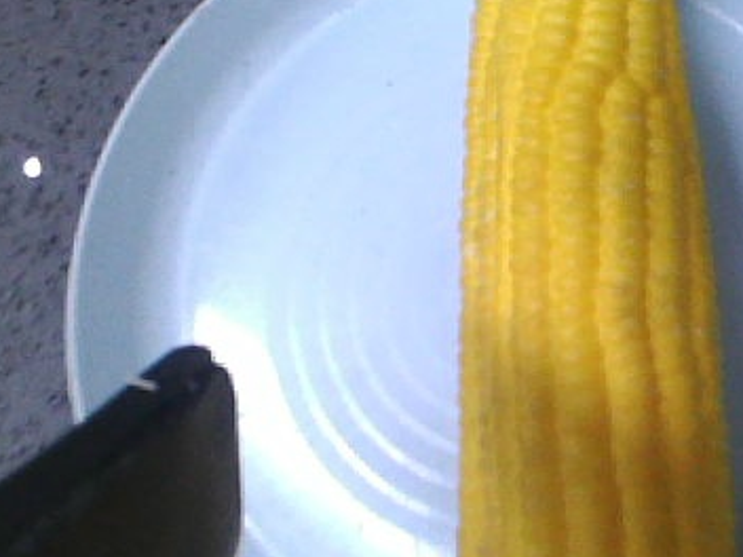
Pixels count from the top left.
Which half, bottom or top, does the corn occupy after the frame is given a three-quarter turn anticlockwise?
Answer:
bottom
Sharing only one half of the picture, left or right, which half would mostly show the corn?
Answer:
right
